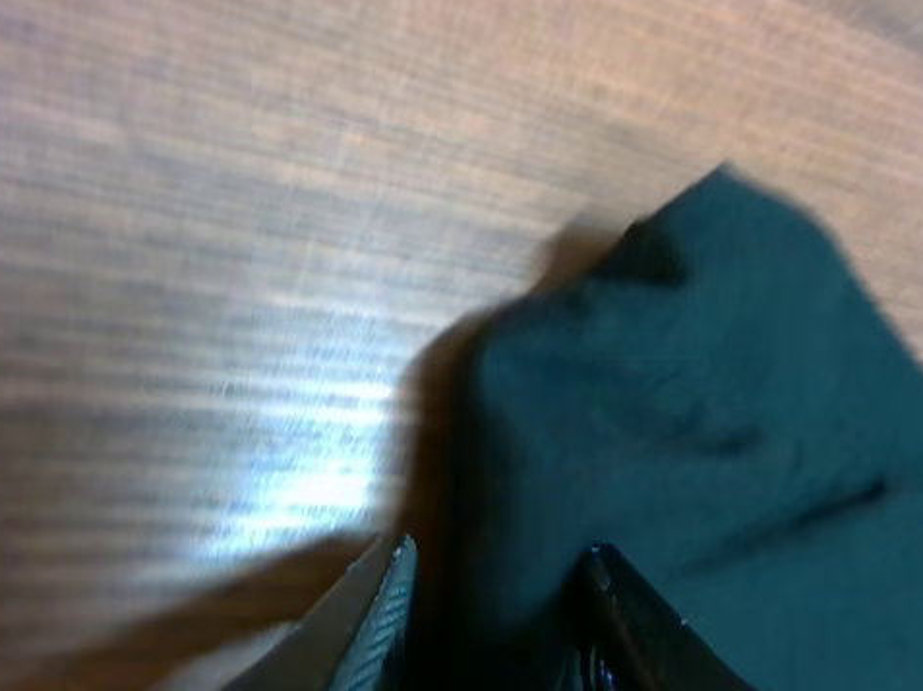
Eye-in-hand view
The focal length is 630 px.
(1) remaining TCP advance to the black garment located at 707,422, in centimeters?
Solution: 4.4
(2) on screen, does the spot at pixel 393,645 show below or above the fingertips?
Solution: below
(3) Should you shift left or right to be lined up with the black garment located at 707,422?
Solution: right
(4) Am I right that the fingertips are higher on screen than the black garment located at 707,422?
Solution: no
